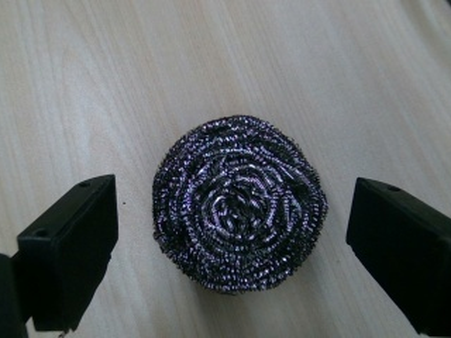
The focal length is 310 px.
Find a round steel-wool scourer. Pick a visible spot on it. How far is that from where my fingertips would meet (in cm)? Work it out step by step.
Where the fingertips would meet: pixel (226, 186), depth ≈ 11.2 cm
Round steel-wool scourer: pixel (241, 203), depth ≈ 9.6 cm
Forward = object depth − fingertip depth = 9.6 − 11.2 = -1.6 cm
Right of the fingertips ≈ 0.3 cm
Down from the fingertips ≈ 0.4 cm
Straight-line distance = √(forward² + right² + down²) = √((-1.6)² + 0.3² + 0.4²) = 1.7 cm
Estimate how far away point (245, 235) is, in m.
0.10
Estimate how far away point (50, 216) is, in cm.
7.2
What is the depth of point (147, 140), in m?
0.14
